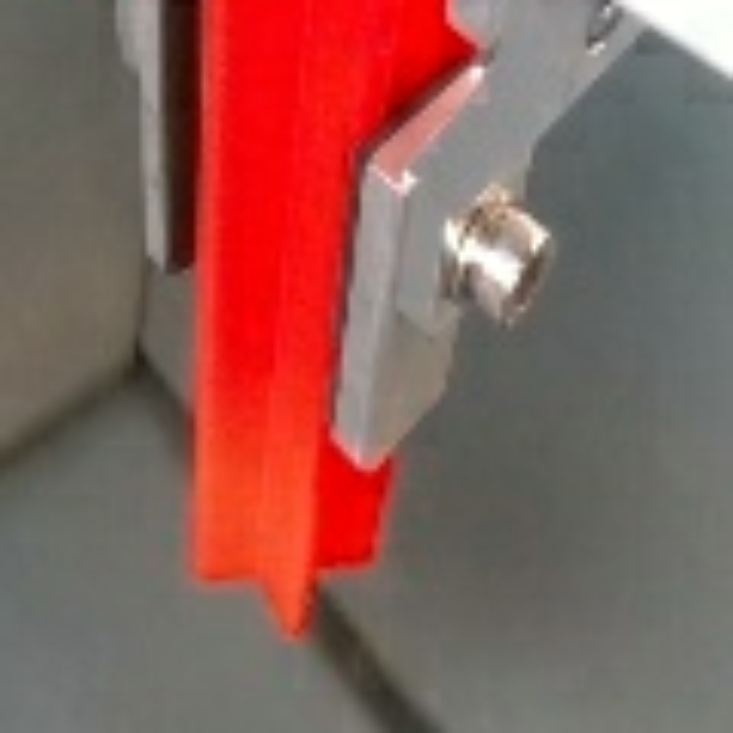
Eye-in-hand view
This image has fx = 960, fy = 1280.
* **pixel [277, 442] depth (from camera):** 16.3 centimeters
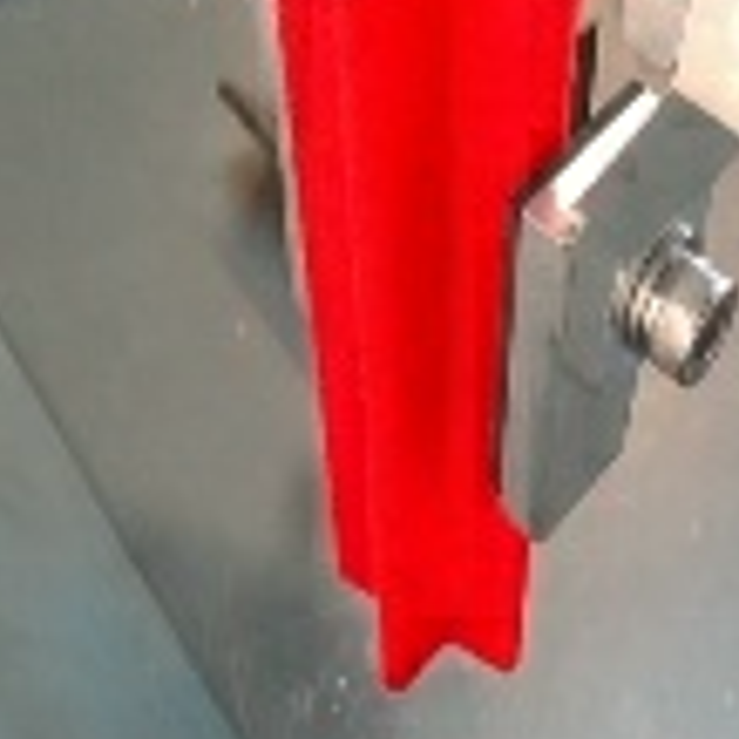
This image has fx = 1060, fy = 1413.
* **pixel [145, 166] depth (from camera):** 50.6 centimeters
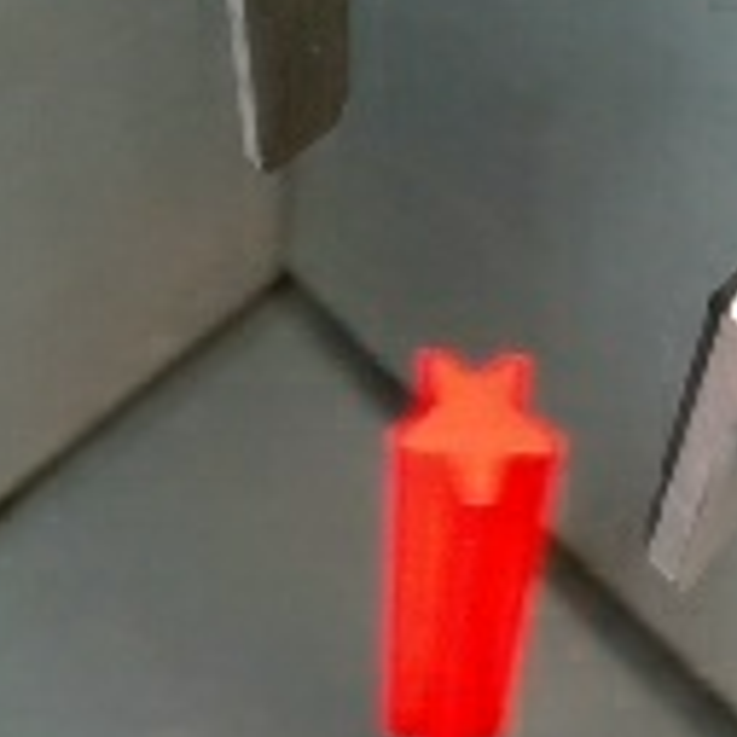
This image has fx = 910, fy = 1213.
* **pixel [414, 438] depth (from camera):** 19.4 centimeters
